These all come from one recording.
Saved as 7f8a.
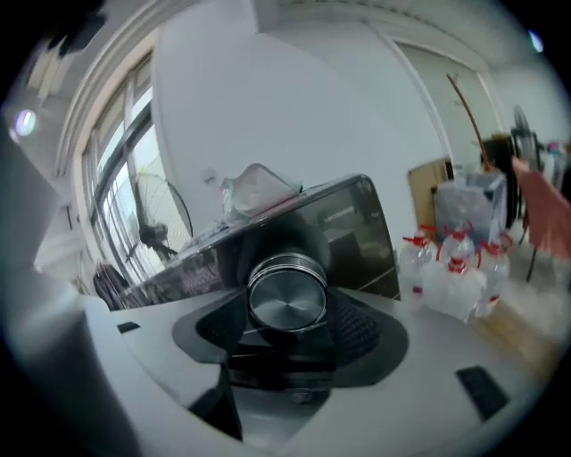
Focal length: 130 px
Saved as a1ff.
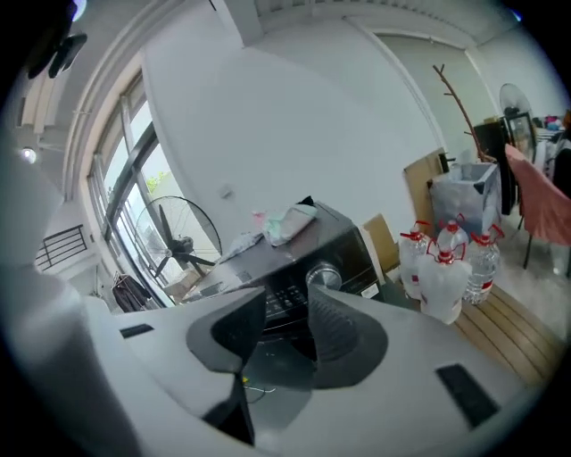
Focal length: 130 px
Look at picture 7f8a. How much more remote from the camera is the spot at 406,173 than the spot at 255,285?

That's about 76.5 cm.

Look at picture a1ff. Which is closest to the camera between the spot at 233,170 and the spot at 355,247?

I'd say the spot at 355,247.

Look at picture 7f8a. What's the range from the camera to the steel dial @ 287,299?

Roughly 8.6 cm.

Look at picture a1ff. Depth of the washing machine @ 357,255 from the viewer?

Estimated at 24.9 cm.

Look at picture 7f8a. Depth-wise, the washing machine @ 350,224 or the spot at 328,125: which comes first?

The nearer one is the washing machine @ 350,224.

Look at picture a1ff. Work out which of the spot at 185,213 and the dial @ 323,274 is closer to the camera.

The dial @ 323,274 is in front.

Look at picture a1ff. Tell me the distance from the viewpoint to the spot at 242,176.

Looks like 104.9 cm.

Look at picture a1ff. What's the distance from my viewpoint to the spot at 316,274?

23.8 cm.

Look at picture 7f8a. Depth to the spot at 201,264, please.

The depth is 11.0 cm.

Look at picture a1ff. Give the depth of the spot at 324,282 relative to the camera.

Roughly 23.5 cm from the viewpoint.

